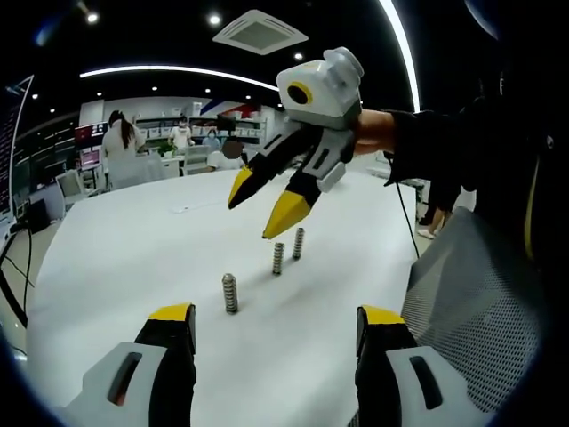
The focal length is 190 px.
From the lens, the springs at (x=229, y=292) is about 0.196 m away.
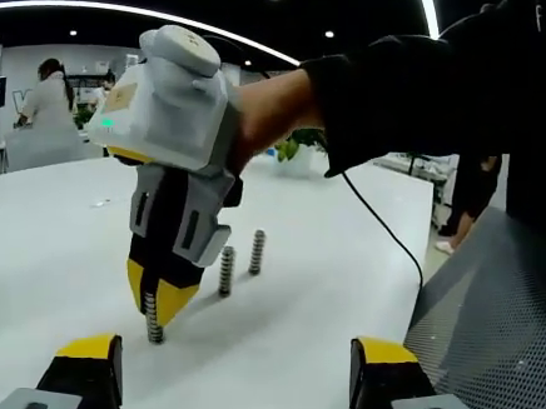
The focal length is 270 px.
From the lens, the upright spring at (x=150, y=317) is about 0.184 m away.
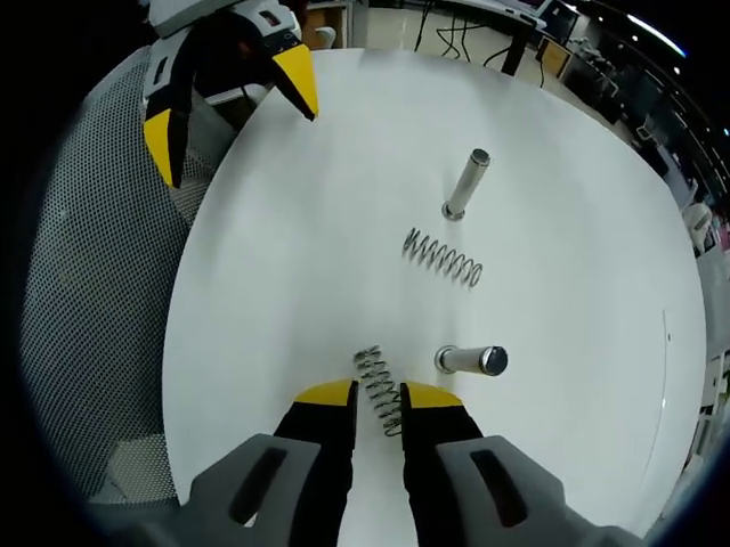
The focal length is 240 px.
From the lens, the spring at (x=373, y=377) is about 0.128 m away.
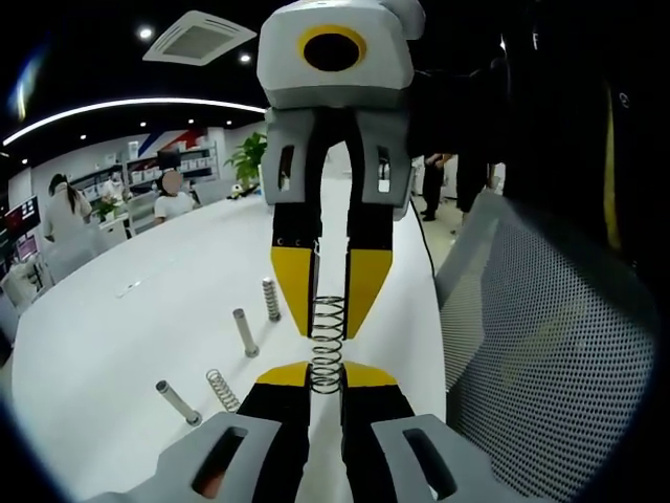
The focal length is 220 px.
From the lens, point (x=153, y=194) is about 2.211 m away.
